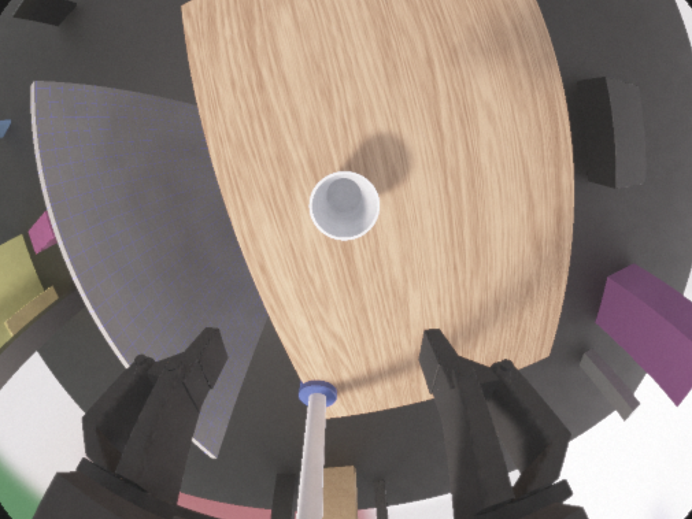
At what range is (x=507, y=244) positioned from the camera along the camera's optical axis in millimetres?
436

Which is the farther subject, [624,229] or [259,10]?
[624,229]

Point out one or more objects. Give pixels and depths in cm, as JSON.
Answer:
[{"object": "cup", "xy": [344, 206], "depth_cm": 40.4}]

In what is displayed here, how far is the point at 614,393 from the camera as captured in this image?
3.548ft

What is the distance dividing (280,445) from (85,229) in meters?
2.199

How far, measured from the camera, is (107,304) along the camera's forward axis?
1.241ft

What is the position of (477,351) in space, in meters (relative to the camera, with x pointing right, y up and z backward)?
(0.305, -0.214, -0.537)

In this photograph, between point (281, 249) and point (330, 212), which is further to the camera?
point (281, 249)

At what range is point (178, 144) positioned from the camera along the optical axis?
0.717 m

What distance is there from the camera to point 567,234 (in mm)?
428

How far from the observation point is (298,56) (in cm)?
31.4

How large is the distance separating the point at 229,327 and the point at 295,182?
673 millimetres

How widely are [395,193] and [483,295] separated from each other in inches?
10.77

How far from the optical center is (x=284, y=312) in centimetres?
48.3

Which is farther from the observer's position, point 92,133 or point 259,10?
point 92,133

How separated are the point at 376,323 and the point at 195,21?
661mm

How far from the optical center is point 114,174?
434 millimetres

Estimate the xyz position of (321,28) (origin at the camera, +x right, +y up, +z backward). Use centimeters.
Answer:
(-3.9, 35.4, -29.4)
